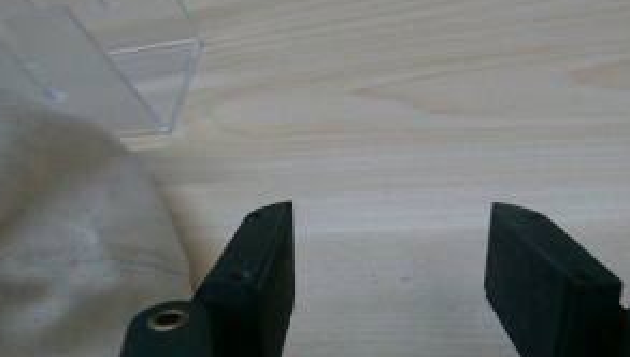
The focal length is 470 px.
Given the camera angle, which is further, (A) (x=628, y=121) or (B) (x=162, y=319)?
(A) (x=628, y=121)

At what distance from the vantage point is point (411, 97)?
7.63 inches

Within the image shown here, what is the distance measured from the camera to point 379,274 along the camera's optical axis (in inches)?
6.04

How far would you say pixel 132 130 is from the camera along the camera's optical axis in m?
0.229

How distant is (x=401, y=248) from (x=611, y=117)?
3.56 inches

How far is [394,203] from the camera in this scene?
6.58 inches

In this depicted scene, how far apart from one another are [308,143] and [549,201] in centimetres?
9.5

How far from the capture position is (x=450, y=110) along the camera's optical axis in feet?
0.604

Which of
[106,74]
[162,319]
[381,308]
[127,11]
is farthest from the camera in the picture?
[127,11]

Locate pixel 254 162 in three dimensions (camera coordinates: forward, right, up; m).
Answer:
(0.198, -0.024, 0.006)

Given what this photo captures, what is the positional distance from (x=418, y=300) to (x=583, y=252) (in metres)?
0.076

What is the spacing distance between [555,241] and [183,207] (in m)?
0.151

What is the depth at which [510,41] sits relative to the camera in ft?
0.643

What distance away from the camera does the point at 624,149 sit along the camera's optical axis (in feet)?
0.502

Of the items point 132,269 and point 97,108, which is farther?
point 97,108

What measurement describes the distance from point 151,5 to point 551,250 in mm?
240

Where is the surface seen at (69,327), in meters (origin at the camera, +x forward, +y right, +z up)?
(0.138, -0.070, -0.043)

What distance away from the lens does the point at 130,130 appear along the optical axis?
229 mm

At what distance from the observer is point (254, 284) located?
0.237 feet

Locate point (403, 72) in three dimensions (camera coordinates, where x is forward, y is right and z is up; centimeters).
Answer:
(20.4, 3.9, 4.6)

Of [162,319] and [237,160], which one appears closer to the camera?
[162,319]

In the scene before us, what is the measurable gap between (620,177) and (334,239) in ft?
0.324

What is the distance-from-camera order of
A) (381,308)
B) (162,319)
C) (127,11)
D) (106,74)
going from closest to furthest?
(162,319) < (381,308) < (106,74) < (127,11)
